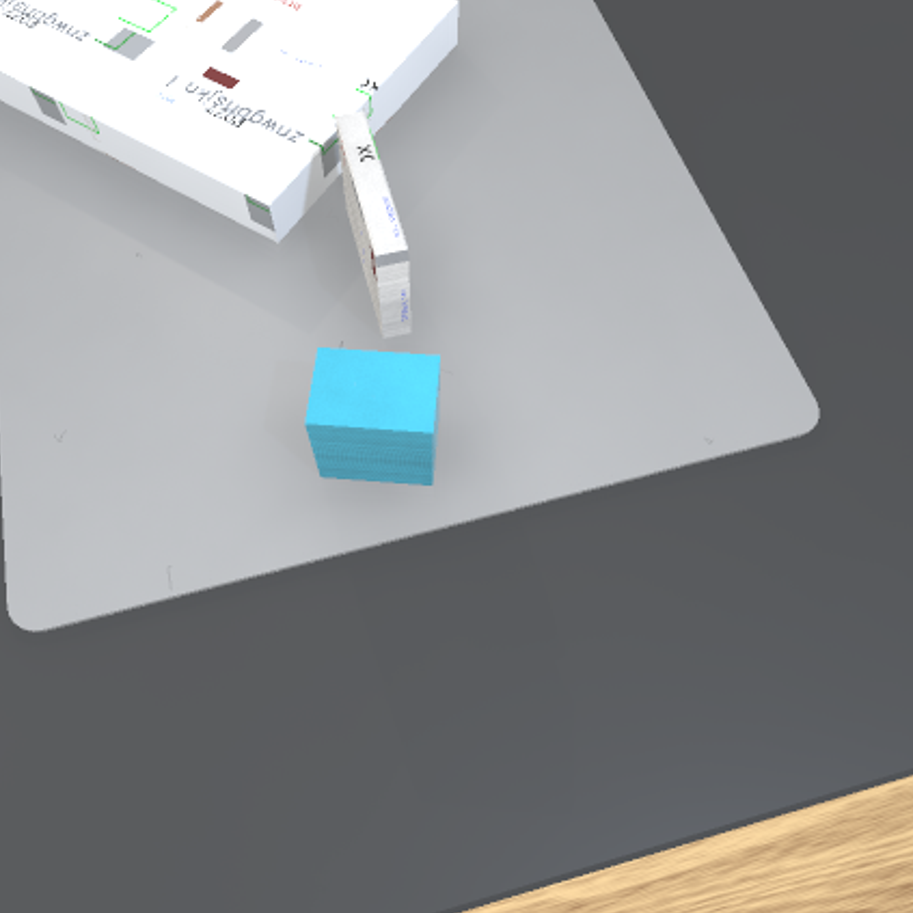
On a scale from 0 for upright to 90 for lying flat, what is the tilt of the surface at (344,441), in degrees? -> 0
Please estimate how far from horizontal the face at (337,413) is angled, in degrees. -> 1
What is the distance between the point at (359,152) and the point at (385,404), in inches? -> 4
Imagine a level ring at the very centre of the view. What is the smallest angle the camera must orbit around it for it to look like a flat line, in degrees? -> 64
